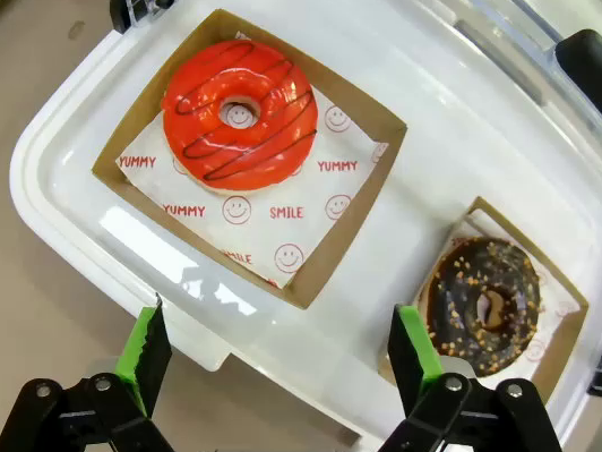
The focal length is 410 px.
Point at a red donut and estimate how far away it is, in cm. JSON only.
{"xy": [244, 73], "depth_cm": 22.5}
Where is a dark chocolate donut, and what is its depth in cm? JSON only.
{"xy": [484, 295], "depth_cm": 23.6}
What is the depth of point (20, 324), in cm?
22.5
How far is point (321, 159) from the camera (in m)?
0.249
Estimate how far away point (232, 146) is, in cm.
22.1
